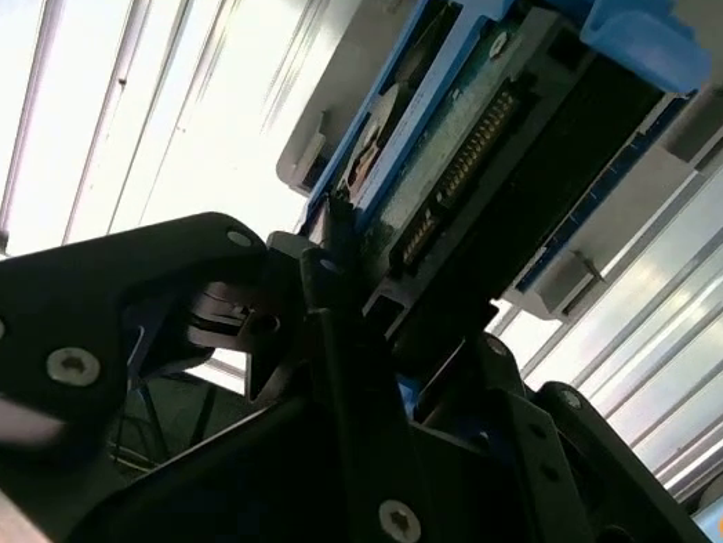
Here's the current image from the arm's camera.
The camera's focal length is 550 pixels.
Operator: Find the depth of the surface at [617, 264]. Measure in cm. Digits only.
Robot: 35.7
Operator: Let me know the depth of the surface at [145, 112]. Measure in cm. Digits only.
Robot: 30.8
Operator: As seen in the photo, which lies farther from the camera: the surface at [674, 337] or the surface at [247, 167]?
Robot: surface at [674, 337]
